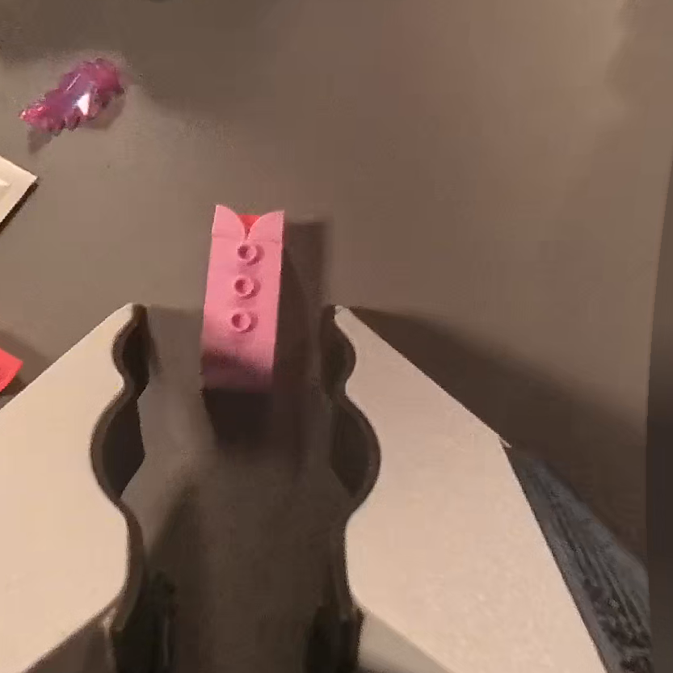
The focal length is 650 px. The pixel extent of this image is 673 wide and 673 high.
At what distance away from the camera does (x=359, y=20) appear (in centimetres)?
18.7

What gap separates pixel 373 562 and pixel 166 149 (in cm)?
12.6

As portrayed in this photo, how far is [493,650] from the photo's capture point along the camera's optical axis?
68mm

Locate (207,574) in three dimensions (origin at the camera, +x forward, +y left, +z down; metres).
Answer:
(0.134, 0.029, 0.051)

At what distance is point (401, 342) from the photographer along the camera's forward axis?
0.519 ft

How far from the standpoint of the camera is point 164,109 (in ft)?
0.555

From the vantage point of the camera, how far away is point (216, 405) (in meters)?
0.146

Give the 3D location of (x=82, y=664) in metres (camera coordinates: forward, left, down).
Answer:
(0.061, 0.026, 0.034)

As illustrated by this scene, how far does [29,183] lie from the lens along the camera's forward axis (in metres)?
0.156

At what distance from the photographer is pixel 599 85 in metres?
0.190

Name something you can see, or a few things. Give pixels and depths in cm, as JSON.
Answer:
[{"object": "dark grey tabletop", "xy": [434, 111], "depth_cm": 18.1}]

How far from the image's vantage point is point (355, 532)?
0.263 ft
